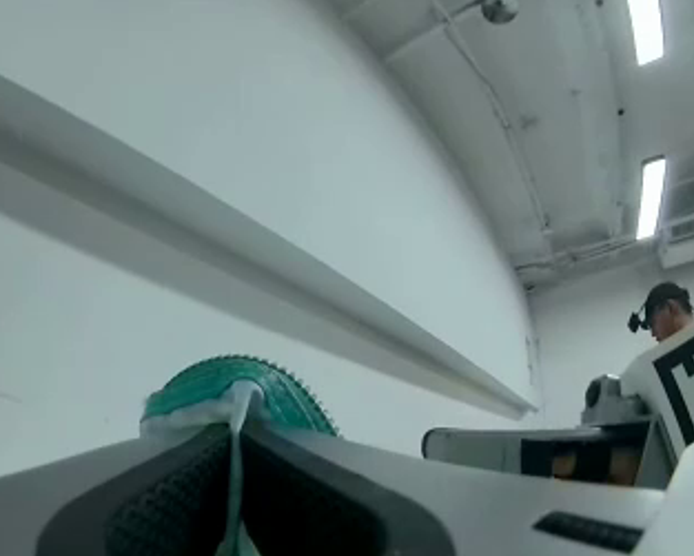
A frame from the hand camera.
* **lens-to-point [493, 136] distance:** 2.6 m
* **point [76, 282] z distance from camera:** 0.5 m
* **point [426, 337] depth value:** 1.4 m
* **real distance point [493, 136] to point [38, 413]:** 3.1 m
